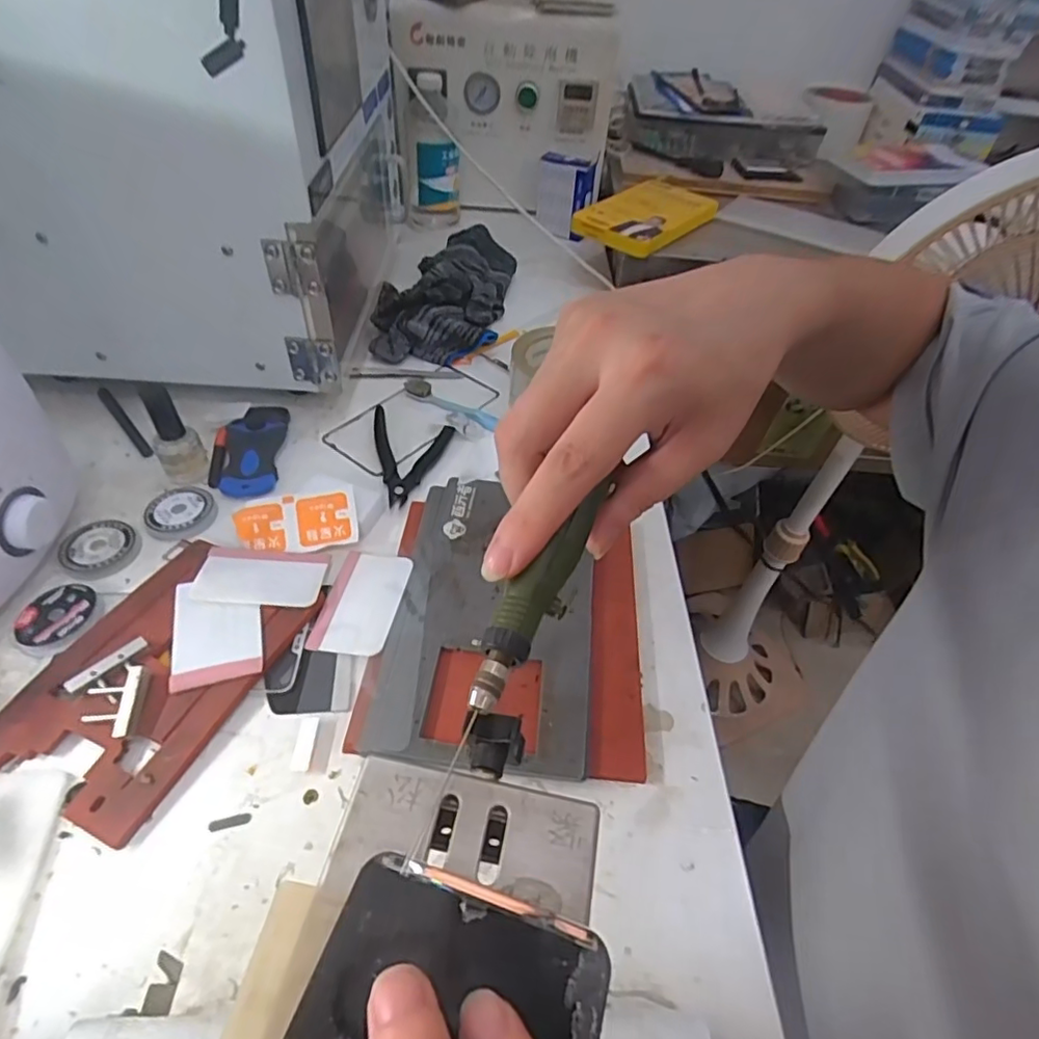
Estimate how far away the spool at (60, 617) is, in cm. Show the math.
Edge pixels: (18, 645), (93, 589)
True span across the view ≈ 5.9 cm
Apparent span = √((93 - 18)² + (645 - 589)²) = 94 px
Focal length ≈ 600 px
Distance from the camera = focal length · true span / apparent span = 600 · 5.9 / 94 = 37.7 cm
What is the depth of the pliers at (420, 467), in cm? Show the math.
Edge pixels: (379, 404), (391, 508)
True span across the view ≈ 8.7 cm
Apparent span = √((391 - 379)² + (508 - 404)²) = 105 px
Distance from the camera = focal length · true span / apparent span = 600 · 8.7 / 105 = 49.7 cm
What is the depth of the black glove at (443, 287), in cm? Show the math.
Edge pixels: (373, 358), (513, 257)
True span across the view ≈ 18.9 cm
Apparent span = √((513 - 373)² + (358 - 257)²) = 173 px
Distance from the camera = focal length · true span / apparent span = 600 · 18.9 / 173 = 65.5 cm
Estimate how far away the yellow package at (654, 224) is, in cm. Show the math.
Edge pixels: (571, 229), (718, 204)
True span across the view ≈ 18.7 cm
Apparent span = √((718 - 571)² + (229 - 204)²) = 149 px
Distance from the camera = focal length · true span / apparent span = 600 · 18.7 / 149 = 75.3 cm
